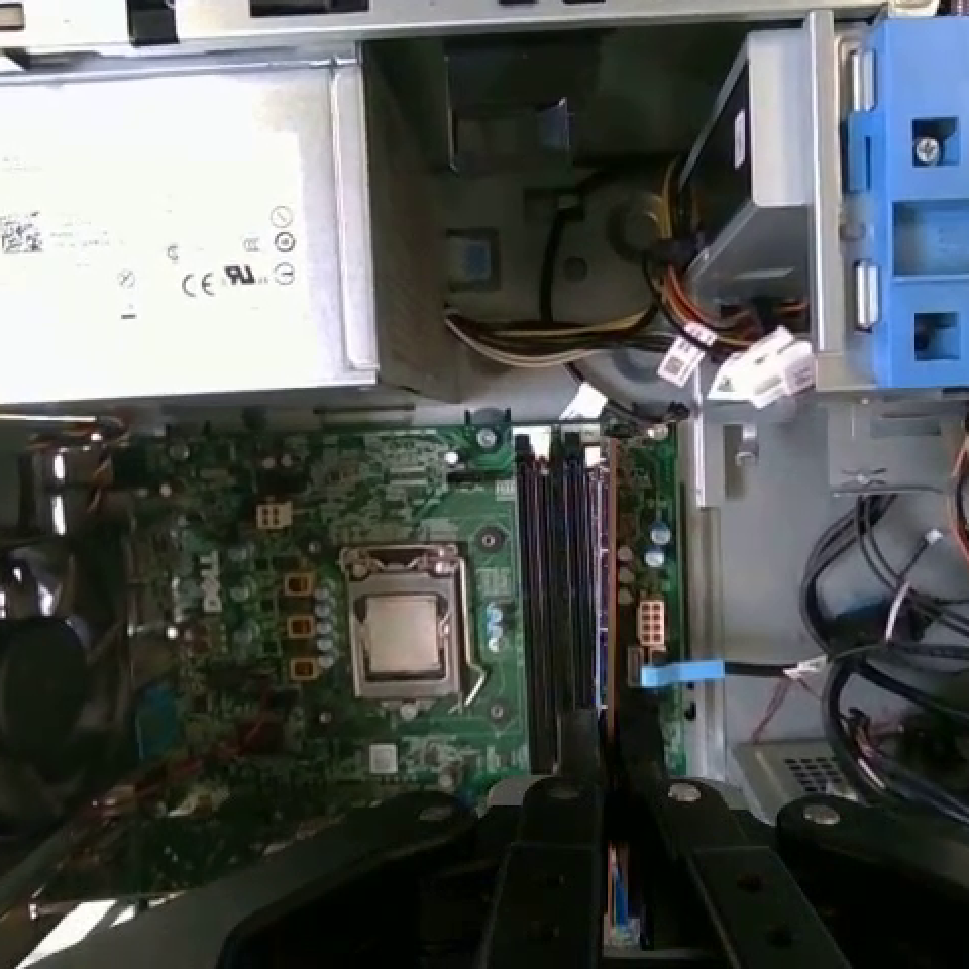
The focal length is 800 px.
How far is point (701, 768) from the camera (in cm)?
36.0
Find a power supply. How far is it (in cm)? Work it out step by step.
Pixel: (118, 225)
Opposite edges: (169, 58), (176, 395)
Size in the image = sqrt((176 - 169)^2 + (395 - 58)^2) = 337 px
True size ≈ 8.0 cm
Distance from the camera = focal length * true size / size in the image = 800 * 8.0 / 337 = 19.0 cm
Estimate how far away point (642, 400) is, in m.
0.345
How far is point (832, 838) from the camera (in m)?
0.101
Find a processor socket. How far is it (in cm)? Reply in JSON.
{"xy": [394, 640], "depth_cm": 34.0}
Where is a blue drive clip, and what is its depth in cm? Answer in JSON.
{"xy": [945, 204], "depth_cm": 18.1}
